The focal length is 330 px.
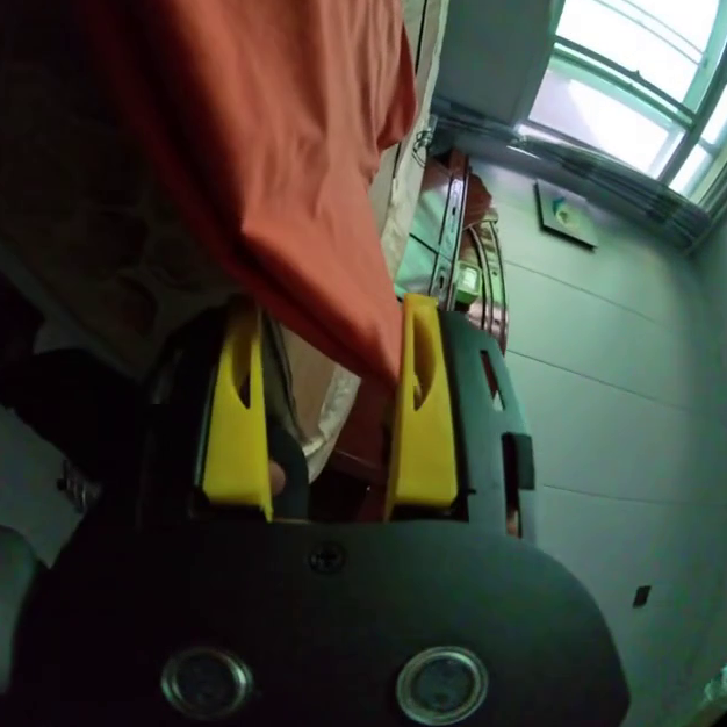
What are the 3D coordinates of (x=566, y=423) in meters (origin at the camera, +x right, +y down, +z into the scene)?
(1.185, 0.386, 1.739)

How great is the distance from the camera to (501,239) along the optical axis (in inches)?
92.35

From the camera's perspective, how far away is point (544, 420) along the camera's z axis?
1737 mm

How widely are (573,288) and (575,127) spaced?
1757mm

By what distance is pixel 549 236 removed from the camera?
7.936 feet

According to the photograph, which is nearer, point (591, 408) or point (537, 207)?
point (591, 408)

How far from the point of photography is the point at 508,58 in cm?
180.9

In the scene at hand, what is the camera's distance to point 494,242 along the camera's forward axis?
2.237 meters

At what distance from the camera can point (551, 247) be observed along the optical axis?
2357mm

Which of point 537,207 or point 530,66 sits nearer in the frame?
point 530,66

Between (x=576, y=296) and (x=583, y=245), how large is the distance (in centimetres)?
67.3

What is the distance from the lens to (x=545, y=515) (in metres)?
1.512

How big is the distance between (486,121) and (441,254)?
73.85 inches

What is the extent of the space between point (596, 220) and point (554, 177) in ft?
2.033

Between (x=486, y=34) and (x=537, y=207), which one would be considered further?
(x=537, y=207)

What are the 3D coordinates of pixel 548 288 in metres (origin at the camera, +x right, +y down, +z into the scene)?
(1.372, -0.493, 2.166)

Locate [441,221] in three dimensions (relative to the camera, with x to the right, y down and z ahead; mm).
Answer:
(527, -897, 1954)

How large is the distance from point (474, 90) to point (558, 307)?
6.709 ft

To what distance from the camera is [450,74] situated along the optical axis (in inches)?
82.03

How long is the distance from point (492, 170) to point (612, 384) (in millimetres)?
2300

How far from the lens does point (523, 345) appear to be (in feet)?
6.371
